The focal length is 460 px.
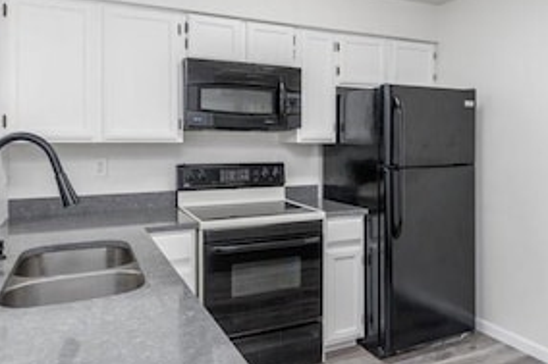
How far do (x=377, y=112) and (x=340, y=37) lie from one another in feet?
2.29

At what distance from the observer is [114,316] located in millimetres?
1092

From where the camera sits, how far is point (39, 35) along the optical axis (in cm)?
234

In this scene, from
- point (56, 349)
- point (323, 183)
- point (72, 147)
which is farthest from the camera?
point (323, 183)

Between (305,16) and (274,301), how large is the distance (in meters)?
1.81

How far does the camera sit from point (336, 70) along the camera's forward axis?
3.13 meters

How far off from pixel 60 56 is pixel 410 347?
2.62 m

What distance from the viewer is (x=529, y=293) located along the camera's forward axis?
9.55ft

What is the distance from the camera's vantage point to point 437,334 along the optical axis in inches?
117

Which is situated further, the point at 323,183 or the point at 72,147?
the point at 323,183

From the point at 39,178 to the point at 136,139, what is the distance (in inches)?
22.1

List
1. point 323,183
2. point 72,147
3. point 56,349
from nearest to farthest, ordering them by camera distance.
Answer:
point 56,349
point 72,147
point 323,183

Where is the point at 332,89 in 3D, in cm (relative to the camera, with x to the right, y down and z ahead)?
(41, -66, 313)

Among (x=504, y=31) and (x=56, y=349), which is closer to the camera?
(x=56, y=349)

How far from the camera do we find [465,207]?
9.99 ft

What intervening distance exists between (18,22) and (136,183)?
3.54ft

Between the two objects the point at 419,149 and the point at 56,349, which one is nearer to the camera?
the point at 56,349

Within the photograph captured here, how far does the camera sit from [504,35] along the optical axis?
116 inches

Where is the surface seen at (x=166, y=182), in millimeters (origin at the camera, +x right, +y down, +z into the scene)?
(-663, -19, 2884)

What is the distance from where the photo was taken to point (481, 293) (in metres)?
3.26

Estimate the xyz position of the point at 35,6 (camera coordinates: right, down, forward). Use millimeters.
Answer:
(-1234, -922, 2323)

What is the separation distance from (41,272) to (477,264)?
273cm

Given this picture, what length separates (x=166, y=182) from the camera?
288cm
